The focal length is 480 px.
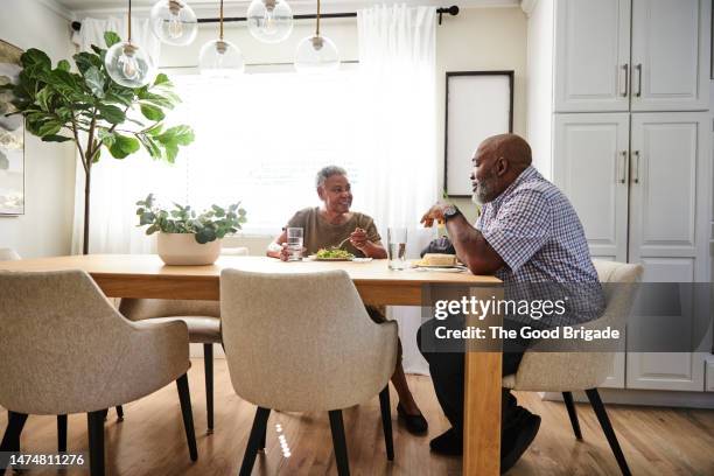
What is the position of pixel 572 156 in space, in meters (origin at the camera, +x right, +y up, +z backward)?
(1.18, 0.45, -2.62)

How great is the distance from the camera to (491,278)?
60.2 inches

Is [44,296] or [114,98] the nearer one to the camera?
[44,296]

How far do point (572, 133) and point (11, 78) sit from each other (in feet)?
11.3

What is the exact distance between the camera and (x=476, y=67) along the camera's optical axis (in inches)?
131

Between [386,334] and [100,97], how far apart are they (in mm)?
2554

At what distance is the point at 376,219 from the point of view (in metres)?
3.29

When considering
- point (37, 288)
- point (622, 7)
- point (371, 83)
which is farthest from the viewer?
point (371, 83)

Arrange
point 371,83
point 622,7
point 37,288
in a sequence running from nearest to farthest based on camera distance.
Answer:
point 37,288, point 622,7, point 371,83

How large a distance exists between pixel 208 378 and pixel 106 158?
86.1 inches

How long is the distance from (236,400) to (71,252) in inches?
79.2

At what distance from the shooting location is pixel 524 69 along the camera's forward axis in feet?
10.8

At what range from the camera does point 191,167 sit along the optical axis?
11.8ft

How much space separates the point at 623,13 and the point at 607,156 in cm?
77

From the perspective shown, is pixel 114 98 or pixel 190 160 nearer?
pixel 114 98

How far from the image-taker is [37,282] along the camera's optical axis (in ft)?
4.31

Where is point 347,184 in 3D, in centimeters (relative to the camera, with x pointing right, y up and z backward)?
(-5, 29, -264)

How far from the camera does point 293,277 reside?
1.31 metres

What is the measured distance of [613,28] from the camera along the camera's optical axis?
2592 mm

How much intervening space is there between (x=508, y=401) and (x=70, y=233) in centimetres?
348

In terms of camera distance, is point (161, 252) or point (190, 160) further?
point (190, 160)

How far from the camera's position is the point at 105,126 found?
3.44m

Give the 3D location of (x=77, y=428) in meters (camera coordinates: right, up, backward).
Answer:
(-1.27, -0.87, -2.17)
